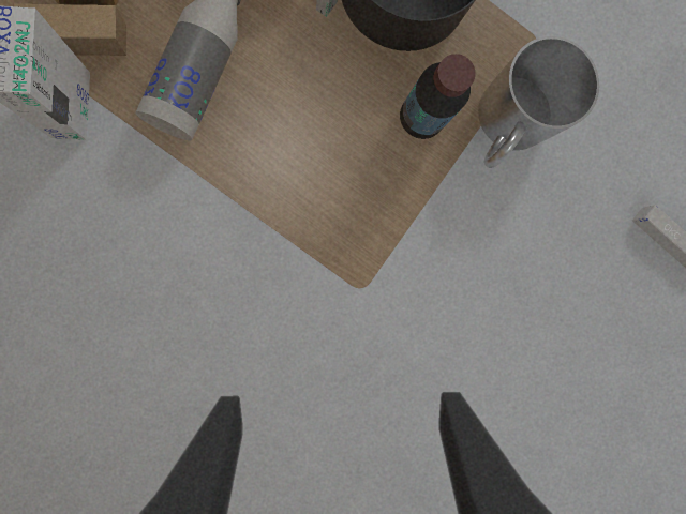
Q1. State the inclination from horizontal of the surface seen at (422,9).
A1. Approx. 0°.

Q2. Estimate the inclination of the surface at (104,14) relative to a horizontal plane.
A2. Approx. 0°.

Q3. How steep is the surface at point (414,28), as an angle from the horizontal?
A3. Approx. 89°.

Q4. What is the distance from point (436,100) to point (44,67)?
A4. Approx. 30.1 cm.

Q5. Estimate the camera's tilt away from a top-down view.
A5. Approx. 7°.

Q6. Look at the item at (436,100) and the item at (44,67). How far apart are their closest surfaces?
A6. Approx. 28.8 cm.

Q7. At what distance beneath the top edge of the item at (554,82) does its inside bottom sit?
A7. Approx. 8.0 cm.

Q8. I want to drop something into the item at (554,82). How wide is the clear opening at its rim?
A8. Approx. 7.5 cm.

